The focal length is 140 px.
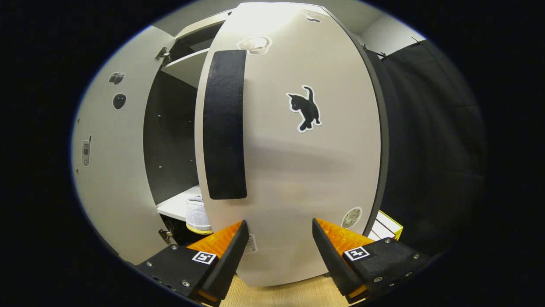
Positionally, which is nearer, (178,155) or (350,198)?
(350,198)

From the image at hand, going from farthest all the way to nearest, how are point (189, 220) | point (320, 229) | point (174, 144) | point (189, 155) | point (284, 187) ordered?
point (189, 155) → point (174, 144) → point (189, 220) → point (284, 187) → point (320, 229)

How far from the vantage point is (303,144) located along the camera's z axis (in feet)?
0.48

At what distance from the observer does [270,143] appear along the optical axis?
0.14m

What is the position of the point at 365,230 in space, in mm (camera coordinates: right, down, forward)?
(173, 163, 180)

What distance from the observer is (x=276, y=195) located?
0.14m

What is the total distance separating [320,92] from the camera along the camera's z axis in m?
0.14

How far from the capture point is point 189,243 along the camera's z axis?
32.2 centimetres

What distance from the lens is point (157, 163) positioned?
28.2 centimetres

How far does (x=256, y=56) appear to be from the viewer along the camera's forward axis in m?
0.13

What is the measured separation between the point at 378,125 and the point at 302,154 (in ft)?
0.45

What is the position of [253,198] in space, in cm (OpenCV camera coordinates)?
(-2.1, 5.5, 14.1)

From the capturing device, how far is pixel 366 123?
0.520 ft

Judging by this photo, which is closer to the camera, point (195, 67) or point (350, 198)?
point (350, 198)

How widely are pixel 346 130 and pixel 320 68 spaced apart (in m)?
0.10

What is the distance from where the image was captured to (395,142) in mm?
558

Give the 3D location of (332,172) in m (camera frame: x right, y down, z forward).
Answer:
(0.071, 0.025, 0.155)

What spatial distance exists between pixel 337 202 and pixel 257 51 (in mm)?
240

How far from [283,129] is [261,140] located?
0.03m

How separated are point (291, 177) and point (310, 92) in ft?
0.37

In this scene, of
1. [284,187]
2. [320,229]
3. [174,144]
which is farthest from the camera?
[174,144]

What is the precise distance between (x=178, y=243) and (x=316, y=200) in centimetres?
44.8
